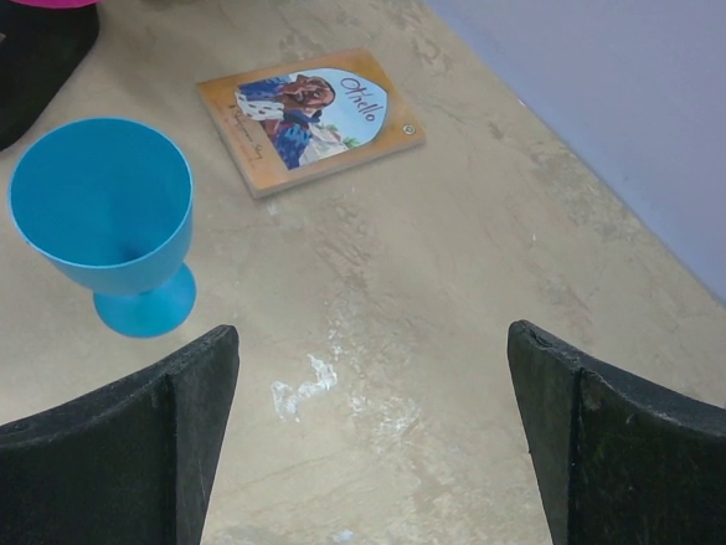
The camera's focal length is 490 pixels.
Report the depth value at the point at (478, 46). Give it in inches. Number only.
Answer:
23.9
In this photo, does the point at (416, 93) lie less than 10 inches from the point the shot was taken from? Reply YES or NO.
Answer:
NO
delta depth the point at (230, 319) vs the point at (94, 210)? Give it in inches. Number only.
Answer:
4.0
